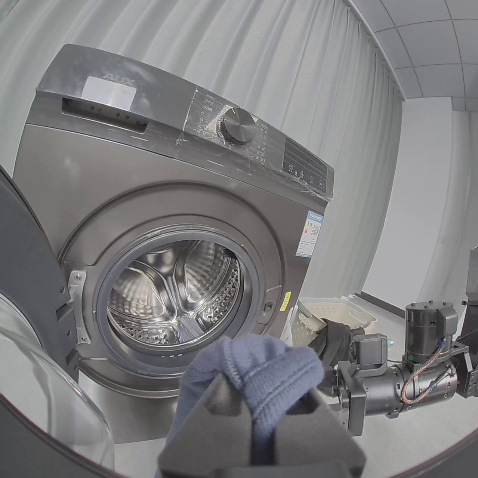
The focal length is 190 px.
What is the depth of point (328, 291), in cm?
180.8
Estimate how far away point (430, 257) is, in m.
1.734
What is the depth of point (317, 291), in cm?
168.8
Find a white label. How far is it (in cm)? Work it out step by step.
Position in the image: (310, 232)
Endpoints: (303, 256), (316, 213)
Size in pixels = √((316 − 303)² + (256 − 213)²) = 45 px
Actual size ≈ 11.3 cm
Depth = focal length × actual size / size in pixels = 190 × 11.3 / 45 = 47.7 cm
